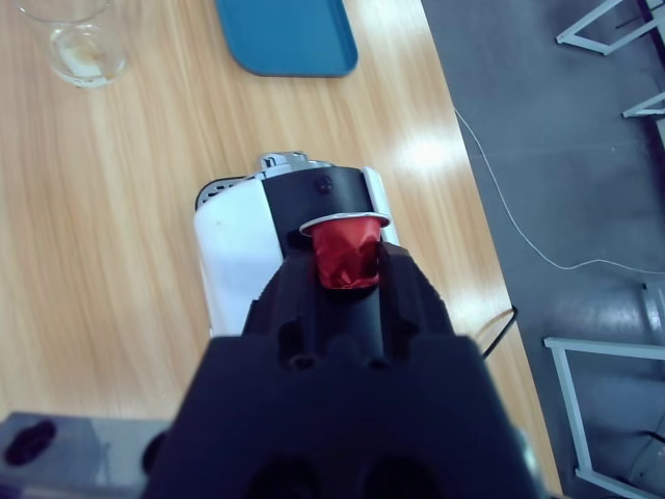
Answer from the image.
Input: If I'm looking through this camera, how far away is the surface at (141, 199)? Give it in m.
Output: 0.297 metres
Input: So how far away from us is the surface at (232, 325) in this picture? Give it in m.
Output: 0.139 metres
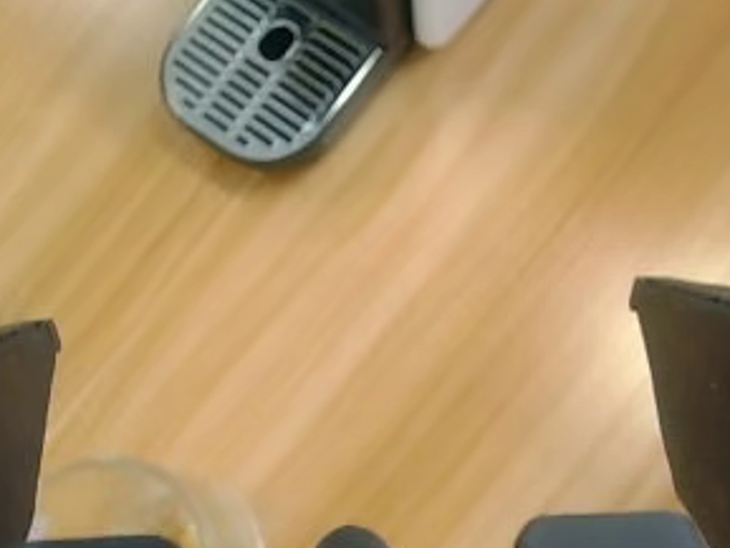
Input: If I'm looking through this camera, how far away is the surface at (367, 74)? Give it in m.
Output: 0.333 metres
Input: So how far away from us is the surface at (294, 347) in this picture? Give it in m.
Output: 0.326 metres
